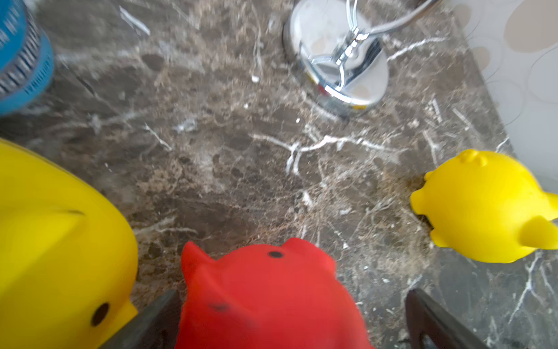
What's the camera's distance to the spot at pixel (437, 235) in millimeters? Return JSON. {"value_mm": 265}
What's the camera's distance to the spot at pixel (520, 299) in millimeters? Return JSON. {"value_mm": 327}
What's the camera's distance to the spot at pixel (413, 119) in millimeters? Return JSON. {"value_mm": 323}
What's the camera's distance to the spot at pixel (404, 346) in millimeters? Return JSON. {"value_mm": 221}
